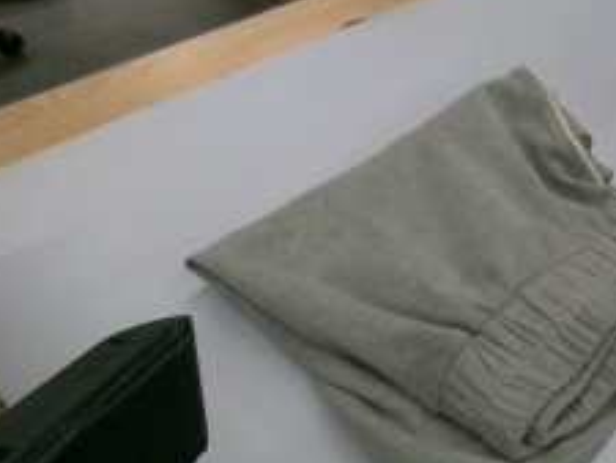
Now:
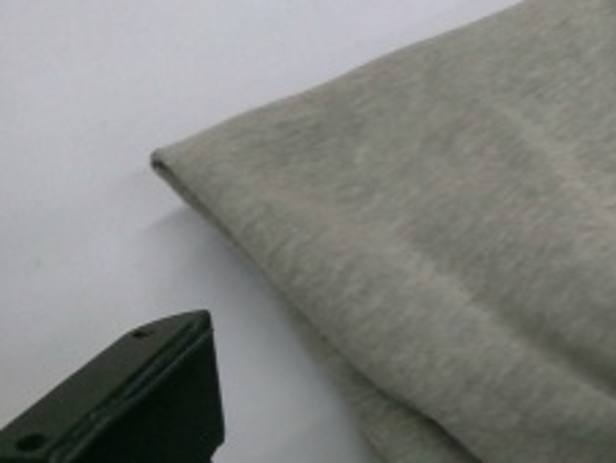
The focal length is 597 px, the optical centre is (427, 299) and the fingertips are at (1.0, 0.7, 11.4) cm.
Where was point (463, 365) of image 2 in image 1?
[349, 318]
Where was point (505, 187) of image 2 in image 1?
[366, 247]
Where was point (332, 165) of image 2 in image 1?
[279, 252]
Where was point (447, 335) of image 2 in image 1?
[341, 309]
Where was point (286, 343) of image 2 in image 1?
[266, 343]
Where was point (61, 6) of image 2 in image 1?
[112, 199]
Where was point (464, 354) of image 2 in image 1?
[348, 314]
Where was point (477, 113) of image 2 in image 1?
[350, 216]
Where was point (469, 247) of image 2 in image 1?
[351, 277]
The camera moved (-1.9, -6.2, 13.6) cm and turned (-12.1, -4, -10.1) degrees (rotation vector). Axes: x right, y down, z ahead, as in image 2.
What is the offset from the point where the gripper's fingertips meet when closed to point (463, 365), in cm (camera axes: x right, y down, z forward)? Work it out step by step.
Same point in image 1: (349, 318)
Lens distortion: small
Without the rotation = (349, 318) rotated by (12.1, 4, 10.1) degrees = (399, 181)
Parallax in y = 181 - 365 = -184 px
Pixels from centre = 181 - 299 = -118 px
Depth = (focal length * move down - pixels from centre * move ahead) / parallax = (597 * (-6.2) - (-118) * 13.6) / (-184) = (-3701.4 - (-1604.8)) / (-184) = -2096.6 / (-184) = 11.4 cm
Right of the camera = (x - centre x) * depth / focal length = (463 - 427) * 11.4 / 597 = 0.7 cm
Down from the camera = (y - centre y) * depth / focal length = (365 - 299) * 11.4 / 597 = 1.3 cm
Offset = (right, down, depth) - fingertips = (0.7, 1.3, 11.4) - (1.0, 0.7, 11.4) = (-0.3, 0.6, 0.0) cm
If I closed now, would that point be between the fingertips? yes
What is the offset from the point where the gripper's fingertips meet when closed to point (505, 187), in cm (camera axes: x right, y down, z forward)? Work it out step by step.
Same point in image 1: (366, 247)
Lens distortion: small
Without the rotation = (366, 247) rotated by (12.1, 4, 10.1) degrees = (428, 110)
Parallax in x = 428 - 505 = -77 px
Pixels from centre = 428 - 427 = 1 px
Depth = (focal length * move right - pixels from centre * move ahead) / parallax = (597 * (-1.9) - 1 * 13.6) / (-77) = (-1134.3 - 13.6) / (-77) = -1147.9 / (-77) = 14.9 cm
Right of the camera = (x - centre x) * depth / focal length = (505 - 427) * 14.9 / 597 = 1.9 cm
Down from the camera = (y - centre y) * depth / focal length = (187 - 299) * 14.9 / 597 = -2.8 cm
Offset = (right, down, depth) - fingertips = (1.9, -2.8, 14.9) - (1.0, 0.7, 11.4) = (0.9, -3.5, 3.5) cm
If I closed now, would that point be between the fingertips? no
